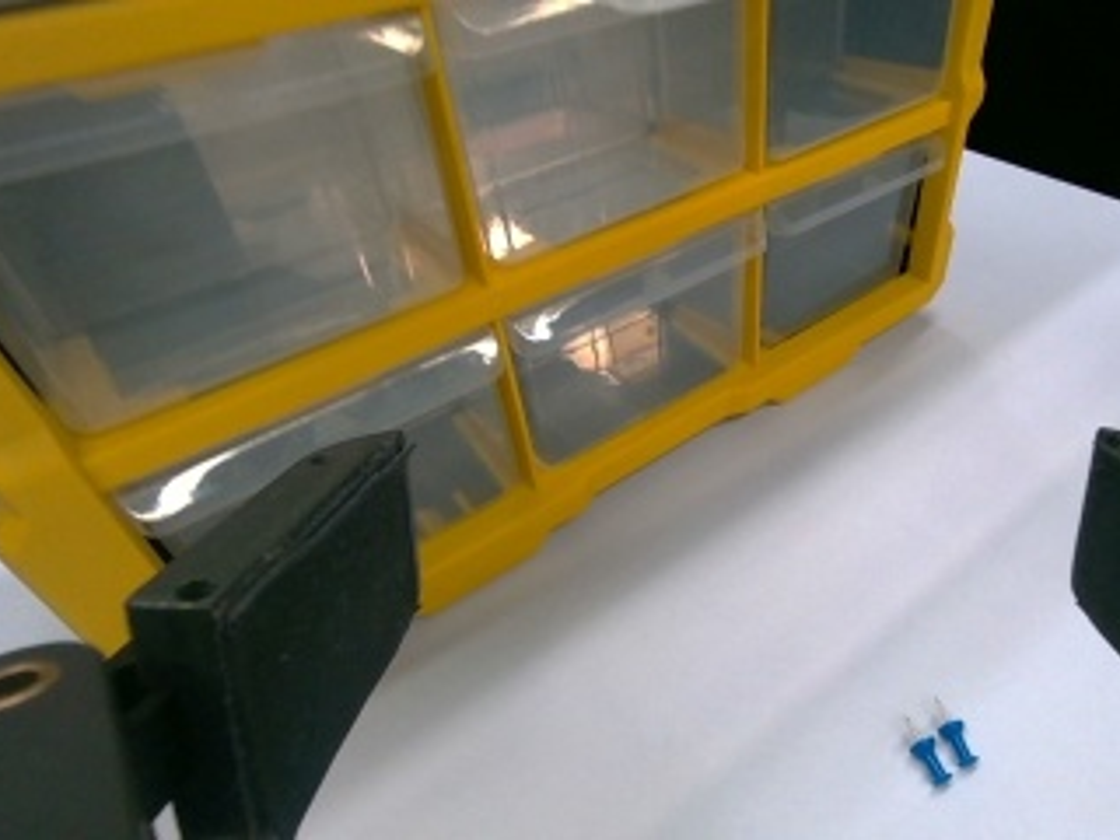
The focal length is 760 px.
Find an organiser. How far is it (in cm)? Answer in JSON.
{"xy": [183, 218], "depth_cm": 18.4}
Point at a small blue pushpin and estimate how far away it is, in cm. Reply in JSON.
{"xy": [953, 726], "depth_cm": 24.4}
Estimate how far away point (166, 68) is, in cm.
16.3
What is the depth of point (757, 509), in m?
0.325
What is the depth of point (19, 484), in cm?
18.1
